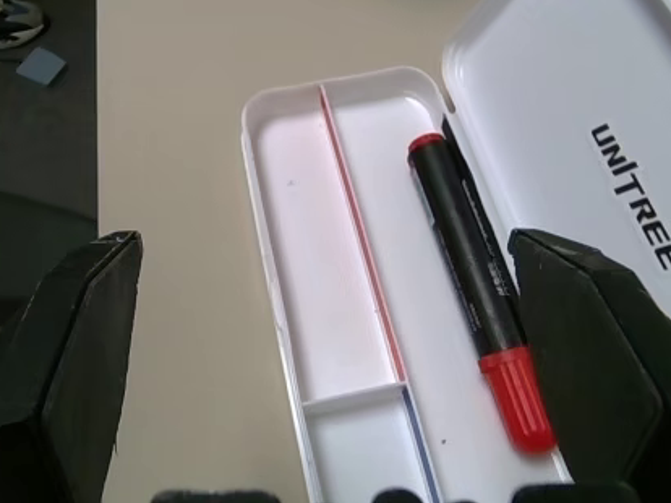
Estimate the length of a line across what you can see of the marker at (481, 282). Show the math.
Physical size ≈ 12.2 cm
Endpoints: (430, 133), (540, 454)
Apparent size = √((540 - 430)² + (454 - 133)²) = 339 px
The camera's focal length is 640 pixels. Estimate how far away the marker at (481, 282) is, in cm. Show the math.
Depth = focal length · physical size / apparent size = 640 · 12.2 / 339 = 23.0 cm
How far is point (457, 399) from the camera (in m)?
0.216
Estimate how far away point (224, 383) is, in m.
0.231
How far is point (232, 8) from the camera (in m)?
0.319
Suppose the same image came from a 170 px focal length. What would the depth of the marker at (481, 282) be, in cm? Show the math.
Depth = focal length · physical size / apparent size = 170 · 12.2 / 339 = 6.1 cm
